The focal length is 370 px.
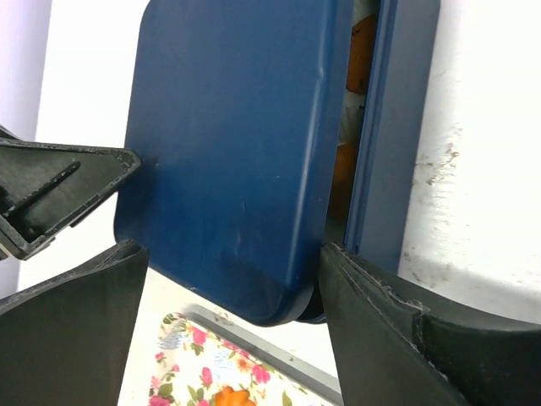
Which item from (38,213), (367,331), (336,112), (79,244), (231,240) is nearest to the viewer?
(367,331)

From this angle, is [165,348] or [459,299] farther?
[165,348]

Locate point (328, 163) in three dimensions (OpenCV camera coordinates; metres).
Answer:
(0.023, -0.016, 0.149)

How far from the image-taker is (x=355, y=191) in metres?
0.156

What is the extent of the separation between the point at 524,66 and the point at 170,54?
183 millimetres

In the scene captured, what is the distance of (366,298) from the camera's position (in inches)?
3.84

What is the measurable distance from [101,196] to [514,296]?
215 millimetres

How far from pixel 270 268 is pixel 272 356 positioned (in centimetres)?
11.9

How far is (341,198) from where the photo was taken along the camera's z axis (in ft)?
0.542

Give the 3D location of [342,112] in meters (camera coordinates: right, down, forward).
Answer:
(0.032, -0.040, 0.165)

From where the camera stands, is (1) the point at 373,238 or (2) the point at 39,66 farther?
(2) the point at 39,66

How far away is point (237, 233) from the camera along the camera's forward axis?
0.168 m

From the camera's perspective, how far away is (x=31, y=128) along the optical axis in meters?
0.592

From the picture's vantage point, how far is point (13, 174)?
0.617ft

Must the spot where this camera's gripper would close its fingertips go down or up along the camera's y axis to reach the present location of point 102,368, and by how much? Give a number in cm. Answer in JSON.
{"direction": "down", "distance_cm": 2.9}

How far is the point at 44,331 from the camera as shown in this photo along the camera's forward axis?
0.224 ft

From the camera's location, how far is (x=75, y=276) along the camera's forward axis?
0.095 metres

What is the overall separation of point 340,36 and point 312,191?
0.062m

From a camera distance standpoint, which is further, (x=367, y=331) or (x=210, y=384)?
(x=210, y=384)

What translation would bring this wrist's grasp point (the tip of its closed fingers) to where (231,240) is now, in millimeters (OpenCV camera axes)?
(-2, 0, 22)

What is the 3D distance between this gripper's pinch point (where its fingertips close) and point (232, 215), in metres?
0.026

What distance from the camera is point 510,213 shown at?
173 millimetres

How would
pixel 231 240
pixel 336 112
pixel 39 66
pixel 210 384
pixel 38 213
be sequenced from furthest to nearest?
pixel 39 66
pixel 210 384
pixel 38 213
pixel 231 240
pixel 336 112

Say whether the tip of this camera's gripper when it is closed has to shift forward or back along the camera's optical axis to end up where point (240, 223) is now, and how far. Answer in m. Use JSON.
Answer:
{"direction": "forward", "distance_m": 0.019}

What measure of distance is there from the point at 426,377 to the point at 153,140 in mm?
200

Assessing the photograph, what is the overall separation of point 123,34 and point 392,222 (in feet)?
1.240

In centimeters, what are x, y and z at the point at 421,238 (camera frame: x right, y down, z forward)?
(7.7, 1.8, 19.6)
